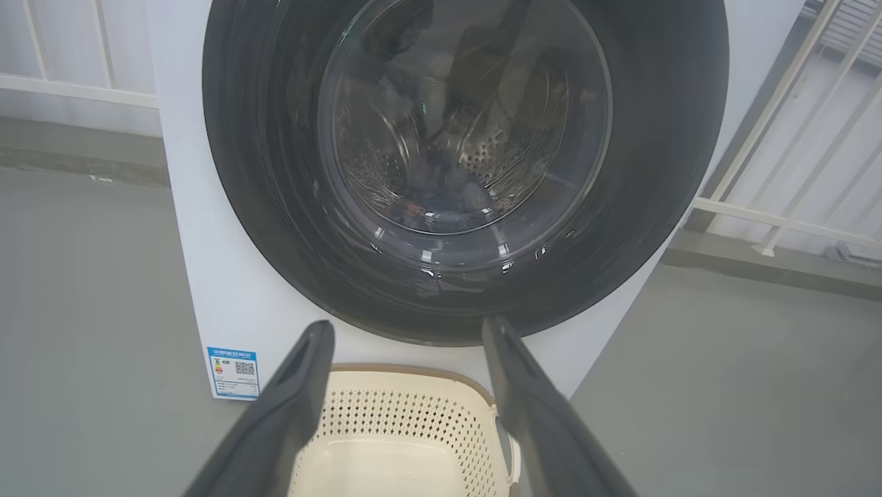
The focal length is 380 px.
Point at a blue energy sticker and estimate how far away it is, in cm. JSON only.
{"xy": [230, 363], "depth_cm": 52.7}
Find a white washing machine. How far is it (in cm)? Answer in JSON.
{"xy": [444, 150], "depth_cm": 41.8}
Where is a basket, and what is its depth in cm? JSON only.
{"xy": [400, 482], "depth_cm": 53.4}
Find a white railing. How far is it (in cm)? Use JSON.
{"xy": [764, 202], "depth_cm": 139.7}
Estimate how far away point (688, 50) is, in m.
0.302
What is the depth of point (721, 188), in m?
1.345
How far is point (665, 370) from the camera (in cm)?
85.0
